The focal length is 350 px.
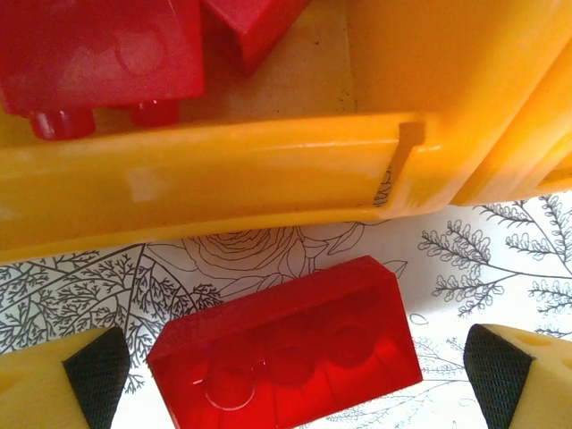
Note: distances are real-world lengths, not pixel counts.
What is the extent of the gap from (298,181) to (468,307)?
86 millimetres

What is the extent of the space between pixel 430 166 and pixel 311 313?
0.155 feet

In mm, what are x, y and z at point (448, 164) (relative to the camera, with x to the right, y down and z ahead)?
(28, -9, 61)

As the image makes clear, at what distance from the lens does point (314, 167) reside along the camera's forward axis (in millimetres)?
62

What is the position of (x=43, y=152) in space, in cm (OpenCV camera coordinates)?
(-3.8, -1.0, 5.4)

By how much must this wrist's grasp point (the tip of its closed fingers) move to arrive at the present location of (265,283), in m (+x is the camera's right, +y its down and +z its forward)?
(-0.009, -0.013, 0.013)

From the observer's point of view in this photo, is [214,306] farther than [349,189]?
Yes

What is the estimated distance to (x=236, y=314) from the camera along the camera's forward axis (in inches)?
3.69

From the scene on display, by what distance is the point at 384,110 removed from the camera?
0.257 feet

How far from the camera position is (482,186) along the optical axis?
0.068 metres

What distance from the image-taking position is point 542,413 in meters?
0.067

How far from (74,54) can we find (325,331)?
0.077 meters

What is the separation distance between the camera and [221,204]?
67mm

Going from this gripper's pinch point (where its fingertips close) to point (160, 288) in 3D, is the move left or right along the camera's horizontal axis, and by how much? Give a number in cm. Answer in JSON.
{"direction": "left", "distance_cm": 4.0}

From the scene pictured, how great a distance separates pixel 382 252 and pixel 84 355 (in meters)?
0.084

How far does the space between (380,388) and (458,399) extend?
49 mm

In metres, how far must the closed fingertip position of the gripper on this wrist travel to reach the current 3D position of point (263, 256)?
0.027

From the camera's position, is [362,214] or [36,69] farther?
[362,214]

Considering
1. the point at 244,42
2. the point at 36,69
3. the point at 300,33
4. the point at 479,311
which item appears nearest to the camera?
the point at 36,69

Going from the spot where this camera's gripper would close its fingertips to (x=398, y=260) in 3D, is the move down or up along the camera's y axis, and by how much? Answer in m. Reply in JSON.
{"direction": "up", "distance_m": 0.020}

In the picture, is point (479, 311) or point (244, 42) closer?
point (244, 42)

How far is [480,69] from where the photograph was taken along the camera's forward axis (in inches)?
1.81

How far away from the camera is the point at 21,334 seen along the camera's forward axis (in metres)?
0.102

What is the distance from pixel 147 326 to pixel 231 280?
0.029 metres

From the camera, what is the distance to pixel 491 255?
114 millimetres

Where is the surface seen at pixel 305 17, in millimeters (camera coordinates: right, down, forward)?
(4, -54, 95)

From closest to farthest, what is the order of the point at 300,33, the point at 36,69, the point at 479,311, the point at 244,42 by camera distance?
the point at 36,69, the point at 244,42, the point at 300,33, the point at 479,311
